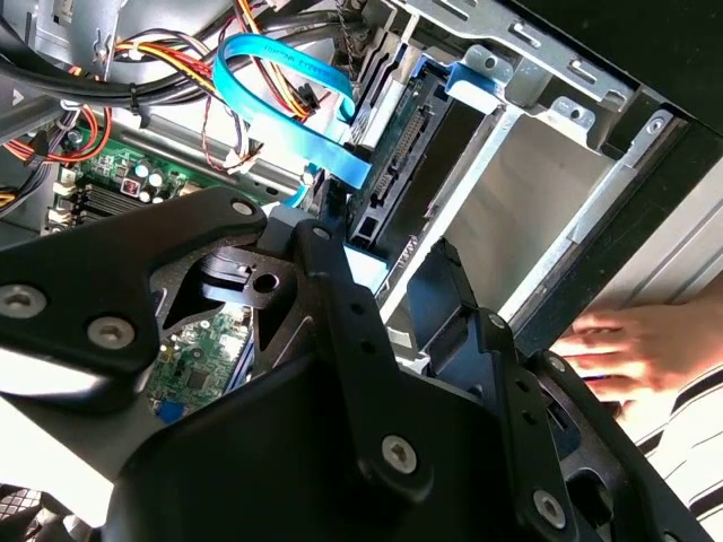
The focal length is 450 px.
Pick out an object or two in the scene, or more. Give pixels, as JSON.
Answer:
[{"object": "blue data cable", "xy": [296, 138]}]

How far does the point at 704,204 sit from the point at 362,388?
1.333ft

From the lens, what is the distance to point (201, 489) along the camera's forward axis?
0.180 ft

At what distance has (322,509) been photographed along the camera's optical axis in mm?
60

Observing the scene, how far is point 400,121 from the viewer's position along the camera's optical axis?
0.159 meters

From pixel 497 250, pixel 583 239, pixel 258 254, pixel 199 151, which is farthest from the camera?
pixel 199 151

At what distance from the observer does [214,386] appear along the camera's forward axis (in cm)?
40.0

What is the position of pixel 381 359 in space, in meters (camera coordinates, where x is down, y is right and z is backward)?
(0.016, 0.004, -0.081)

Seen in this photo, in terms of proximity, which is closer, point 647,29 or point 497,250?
point 647,29

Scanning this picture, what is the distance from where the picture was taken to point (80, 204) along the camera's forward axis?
292 mm

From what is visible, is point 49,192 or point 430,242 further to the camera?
point 49,192

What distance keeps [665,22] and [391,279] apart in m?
0.122

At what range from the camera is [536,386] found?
9.8cm

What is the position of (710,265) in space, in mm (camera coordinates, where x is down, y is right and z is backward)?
(-3, 309, -391)

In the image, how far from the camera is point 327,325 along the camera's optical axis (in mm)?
84

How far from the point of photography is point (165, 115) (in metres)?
0.288

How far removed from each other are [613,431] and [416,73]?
122 mm

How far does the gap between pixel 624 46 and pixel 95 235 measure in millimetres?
143
